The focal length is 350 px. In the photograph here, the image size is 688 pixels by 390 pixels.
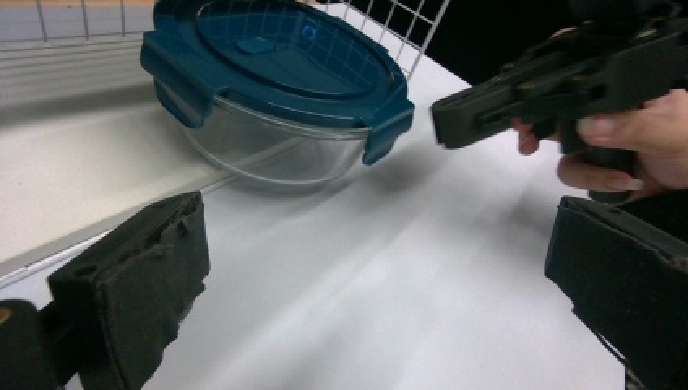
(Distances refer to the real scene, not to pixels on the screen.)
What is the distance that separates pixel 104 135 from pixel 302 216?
124 millimetres

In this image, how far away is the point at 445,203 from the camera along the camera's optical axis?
295 mm

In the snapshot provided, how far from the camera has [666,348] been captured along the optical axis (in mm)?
63

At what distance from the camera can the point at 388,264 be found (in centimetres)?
22.7

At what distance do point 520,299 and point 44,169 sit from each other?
294mm

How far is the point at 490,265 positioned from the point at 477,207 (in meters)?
0.064

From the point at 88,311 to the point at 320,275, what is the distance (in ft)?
0.514

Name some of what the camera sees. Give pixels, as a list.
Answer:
- glass container (268, 147)

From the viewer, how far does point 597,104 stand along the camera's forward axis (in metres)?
0.175

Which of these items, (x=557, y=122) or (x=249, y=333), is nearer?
(x=249, y=333)

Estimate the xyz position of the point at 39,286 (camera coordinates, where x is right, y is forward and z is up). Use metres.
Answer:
(-0.130, 0.149, -0.039)

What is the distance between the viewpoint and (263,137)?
18.6 centimetres

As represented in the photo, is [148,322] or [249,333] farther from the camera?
[249,333]

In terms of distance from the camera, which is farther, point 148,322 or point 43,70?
point 43,70

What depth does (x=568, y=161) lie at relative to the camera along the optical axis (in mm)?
248

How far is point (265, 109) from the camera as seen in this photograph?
0.177 metres

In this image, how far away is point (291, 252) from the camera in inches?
8.14

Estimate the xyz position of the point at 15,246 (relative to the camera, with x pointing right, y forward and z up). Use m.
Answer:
(-0.136, 0.144, -0.021)
